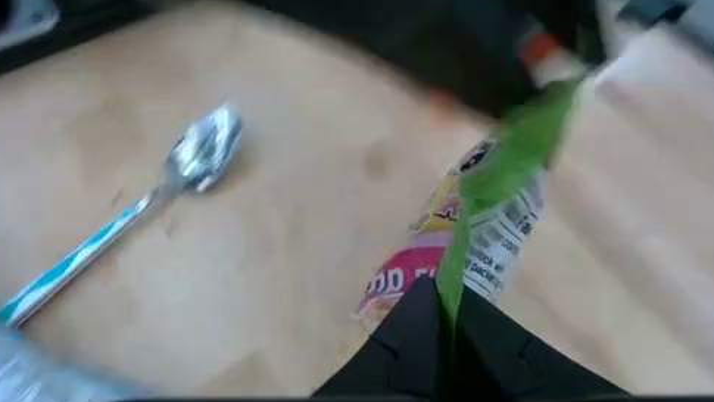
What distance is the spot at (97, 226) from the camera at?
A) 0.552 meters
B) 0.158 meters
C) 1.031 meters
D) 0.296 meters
D
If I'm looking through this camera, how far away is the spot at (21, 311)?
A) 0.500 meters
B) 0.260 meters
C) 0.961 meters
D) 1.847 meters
B
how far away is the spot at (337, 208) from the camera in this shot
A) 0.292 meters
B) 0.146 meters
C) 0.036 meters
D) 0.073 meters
A
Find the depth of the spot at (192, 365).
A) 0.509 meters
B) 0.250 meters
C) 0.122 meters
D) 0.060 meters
B
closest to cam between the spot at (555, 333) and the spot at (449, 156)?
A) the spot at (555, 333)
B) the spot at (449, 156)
A
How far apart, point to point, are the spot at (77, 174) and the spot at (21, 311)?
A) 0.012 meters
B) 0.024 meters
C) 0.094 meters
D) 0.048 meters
C
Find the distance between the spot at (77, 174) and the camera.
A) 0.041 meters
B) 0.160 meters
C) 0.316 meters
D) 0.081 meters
C
